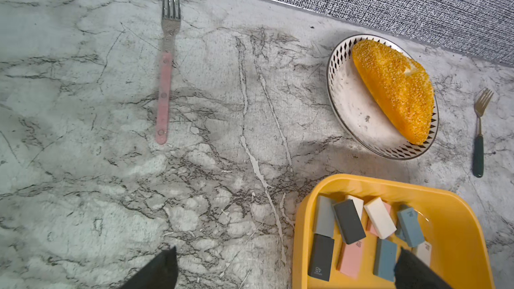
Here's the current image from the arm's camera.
Is the pink eraser near (350, 259) still farther away than 26 centimetres along the line the tool tip is pointing? Return JSON.
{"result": false}

How far must the jaws travel forward to reach the level of the blue eraser near (386, 247) (centimeters)? Return JSON.
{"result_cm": 13.5}

Looking at the image, how far left or right of the fingertips is the pink eraser near (350, 259) (centimeters)? Return JSON. Count right as positive.
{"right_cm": 8.5}

If the gripper moves 10 centimetres in the direction it points, is it still short of the white plate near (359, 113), or not? Return JSON.
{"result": true}

